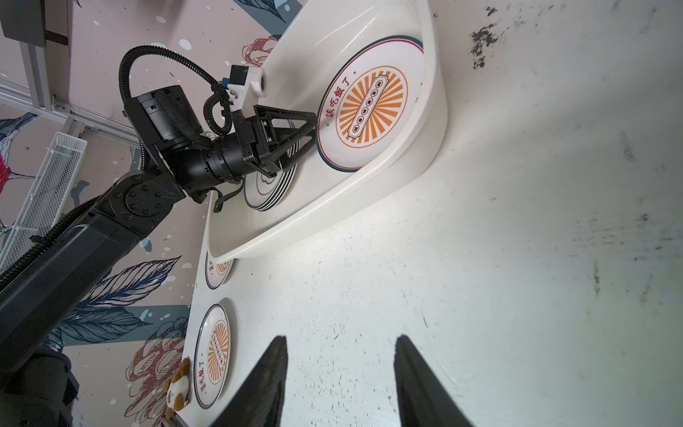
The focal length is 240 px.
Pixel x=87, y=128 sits 26.3 inches from the camera.
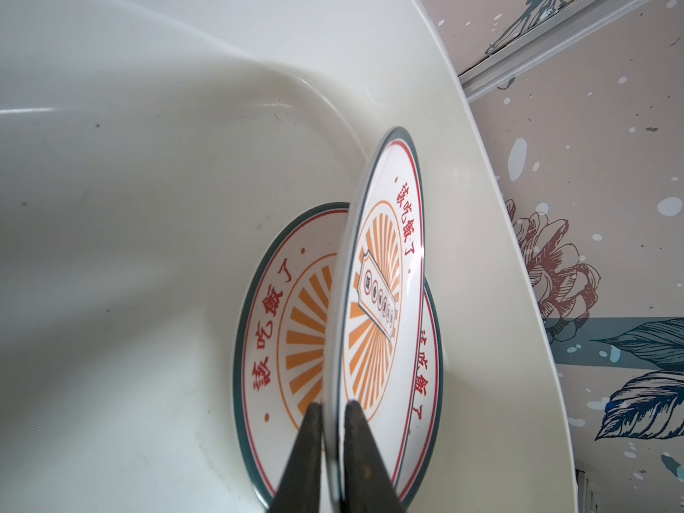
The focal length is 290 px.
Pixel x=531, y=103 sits 18.8 inches from the camera.
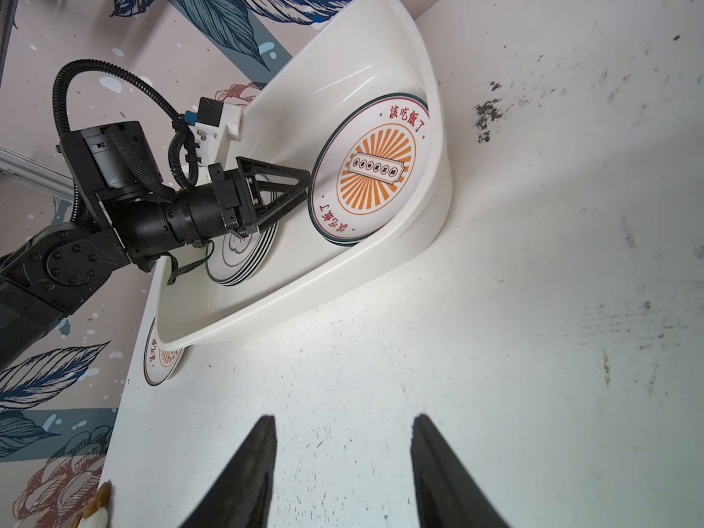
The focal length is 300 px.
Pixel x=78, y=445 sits 24.8 inches from the camera.
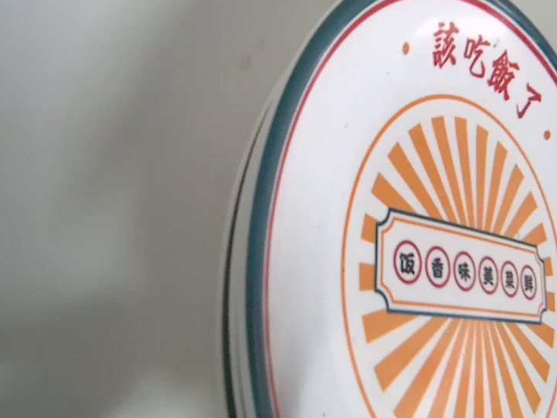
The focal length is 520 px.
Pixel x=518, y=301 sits 7.2 inches from the camera.
